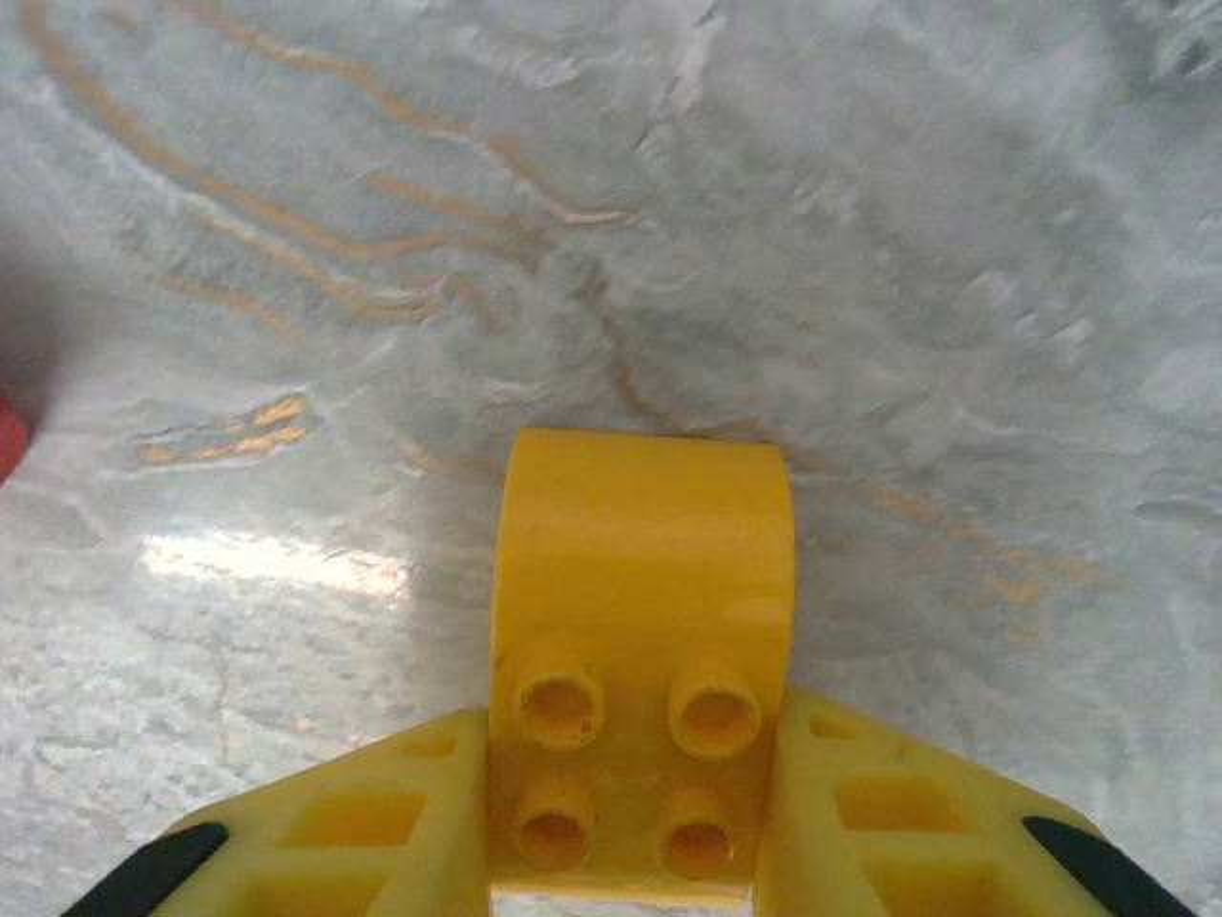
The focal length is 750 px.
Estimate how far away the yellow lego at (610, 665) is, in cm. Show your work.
True span ≈ 3.1 cm
Edges: (493, 657), (783, 678)
Span in the image = √((783 − 493)² + (678 − 657)²) = 291 px
Depth = focal length × true span ÷ span in the image = 750 × 3.1 ÷ 291 = 8.0 cm
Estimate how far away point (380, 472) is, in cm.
9.4
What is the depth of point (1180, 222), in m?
0.09
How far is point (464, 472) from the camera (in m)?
0.09
